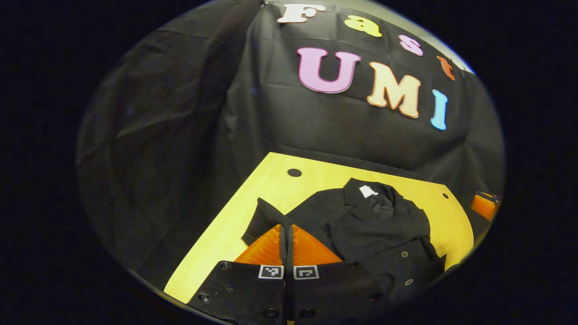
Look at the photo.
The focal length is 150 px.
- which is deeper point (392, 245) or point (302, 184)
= point (302, 184)
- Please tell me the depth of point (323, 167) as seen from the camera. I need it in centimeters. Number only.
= 54.4
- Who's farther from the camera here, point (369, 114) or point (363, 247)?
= point (369, 114)
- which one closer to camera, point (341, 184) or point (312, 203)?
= point (312, 203)
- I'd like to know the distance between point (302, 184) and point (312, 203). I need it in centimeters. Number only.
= 9.9
